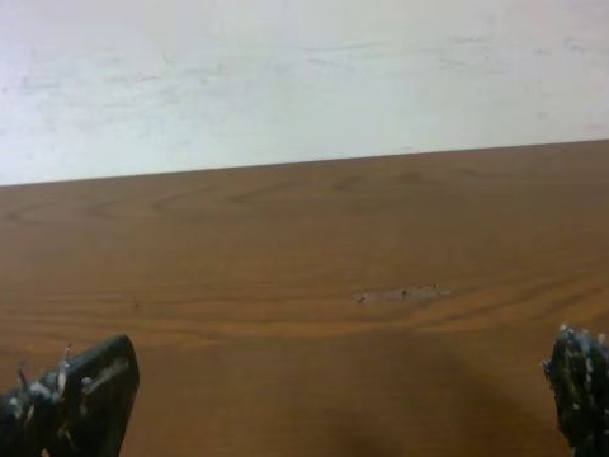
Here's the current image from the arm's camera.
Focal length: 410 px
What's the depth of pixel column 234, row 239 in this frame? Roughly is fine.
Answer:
18 inches.
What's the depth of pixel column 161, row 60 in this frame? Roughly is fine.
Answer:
21 inches.
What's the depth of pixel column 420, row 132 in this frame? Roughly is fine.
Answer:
22 inches.
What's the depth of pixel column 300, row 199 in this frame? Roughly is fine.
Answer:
20 inches.
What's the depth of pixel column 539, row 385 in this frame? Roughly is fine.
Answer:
10 inches.
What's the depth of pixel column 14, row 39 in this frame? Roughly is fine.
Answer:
21 inches.
